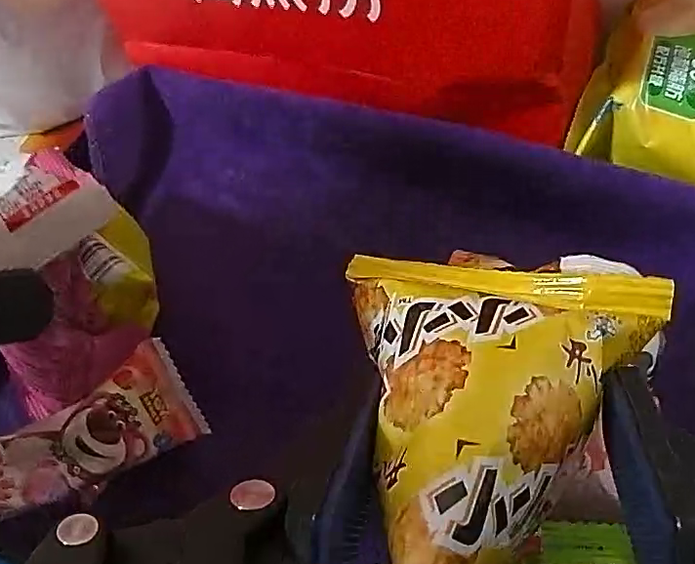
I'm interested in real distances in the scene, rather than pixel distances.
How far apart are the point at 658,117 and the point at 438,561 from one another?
181mm

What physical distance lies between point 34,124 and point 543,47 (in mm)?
301

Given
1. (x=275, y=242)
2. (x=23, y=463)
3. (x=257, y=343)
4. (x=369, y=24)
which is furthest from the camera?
(x=275, y=242)

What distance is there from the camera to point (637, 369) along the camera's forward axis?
0.10 meters

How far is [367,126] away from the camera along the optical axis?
230 millimetres

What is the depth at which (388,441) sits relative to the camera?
0.319ft

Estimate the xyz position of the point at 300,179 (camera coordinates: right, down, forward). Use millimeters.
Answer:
(-21, -43, 255)

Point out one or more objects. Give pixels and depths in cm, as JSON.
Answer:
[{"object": "yellow rice-cracker packet", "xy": [484, 404], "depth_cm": 9.3}]

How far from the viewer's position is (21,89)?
301 millimetres

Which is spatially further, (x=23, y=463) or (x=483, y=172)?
(x=483, y=172)

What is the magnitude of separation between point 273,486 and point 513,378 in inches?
1.68

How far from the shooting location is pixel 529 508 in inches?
3.64

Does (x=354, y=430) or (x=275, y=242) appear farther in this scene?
(x=275, y=242)

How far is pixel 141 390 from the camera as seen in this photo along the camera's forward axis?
0.19 meters

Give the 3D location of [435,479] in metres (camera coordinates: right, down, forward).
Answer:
(0.012, 0.030, 0.088)

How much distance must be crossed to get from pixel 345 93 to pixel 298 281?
3.06 inches

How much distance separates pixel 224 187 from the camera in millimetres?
266

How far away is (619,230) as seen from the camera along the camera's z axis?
197 mm
